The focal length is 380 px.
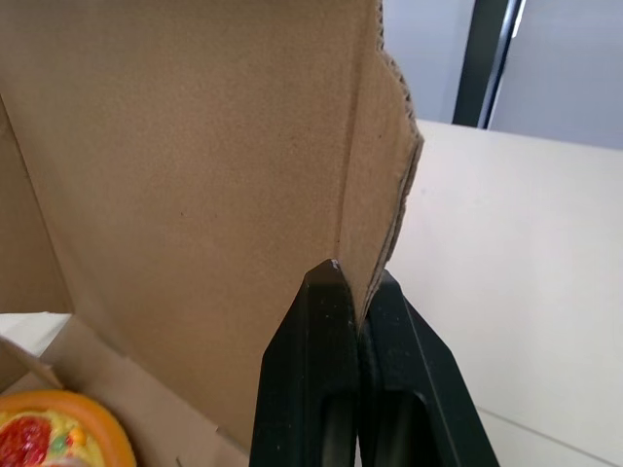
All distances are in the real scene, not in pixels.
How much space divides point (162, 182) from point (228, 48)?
0.065 metres

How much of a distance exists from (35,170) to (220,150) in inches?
6.39

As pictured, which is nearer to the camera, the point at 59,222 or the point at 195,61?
the point at 195,61

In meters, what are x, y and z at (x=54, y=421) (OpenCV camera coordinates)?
(-0.148, 0.108, 0.217)

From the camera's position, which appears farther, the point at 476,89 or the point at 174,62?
the point at 476,89

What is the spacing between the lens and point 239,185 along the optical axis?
12.4 cm

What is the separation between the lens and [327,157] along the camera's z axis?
10.0 centimetres

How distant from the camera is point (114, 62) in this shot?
137 millimetres

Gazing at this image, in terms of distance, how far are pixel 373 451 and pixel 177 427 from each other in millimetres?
199

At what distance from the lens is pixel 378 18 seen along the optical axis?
0.251ft

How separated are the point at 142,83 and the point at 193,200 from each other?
4.4cm

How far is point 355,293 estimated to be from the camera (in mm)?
72

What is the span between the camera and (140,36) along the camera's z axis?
125 mm

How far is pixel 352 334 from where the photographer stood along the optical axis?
0.065 metres

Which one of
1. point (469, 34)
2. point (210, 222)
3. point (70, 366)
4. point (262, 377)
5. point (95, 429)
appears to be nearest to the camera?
point (262, 377)

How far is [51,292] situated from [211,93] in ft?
0.748

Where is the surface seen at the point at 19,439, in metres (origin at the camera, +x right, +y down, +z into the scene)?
(-0.162, 0.113, 0.210)

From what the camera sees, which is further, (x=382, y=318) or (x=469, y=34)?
(x=469, y=34)

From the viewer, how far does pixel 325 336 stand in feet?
0.210

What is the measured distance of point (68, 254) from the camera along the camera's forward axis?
0.811 feet

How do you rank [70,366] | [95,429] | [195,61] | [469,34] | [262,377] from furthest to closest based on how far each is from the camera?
[469,34] > [70,366] > [95,429] > [195,61] > [262,377]

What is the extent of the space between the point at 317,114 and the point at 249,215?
0.147 feet

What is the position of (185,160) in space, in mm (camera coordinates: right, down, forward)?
(-45, -26, 136)
